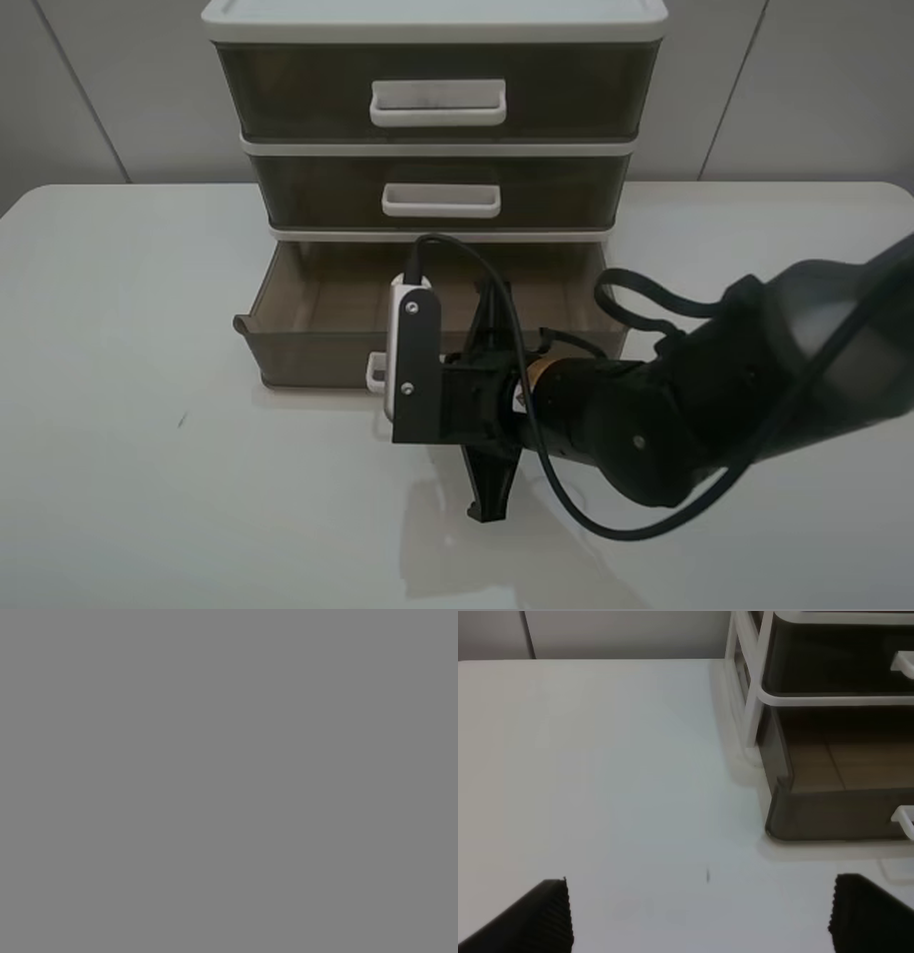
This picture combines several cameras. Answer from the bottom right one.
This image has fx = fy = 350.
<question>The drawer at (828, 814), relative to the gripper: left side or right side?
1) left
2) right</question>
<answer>2</answer>
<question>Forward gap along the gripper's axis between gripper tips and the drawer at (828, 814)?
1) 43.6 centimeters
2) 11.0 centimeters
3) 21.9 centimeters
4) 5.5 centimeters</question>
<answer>3</answer>
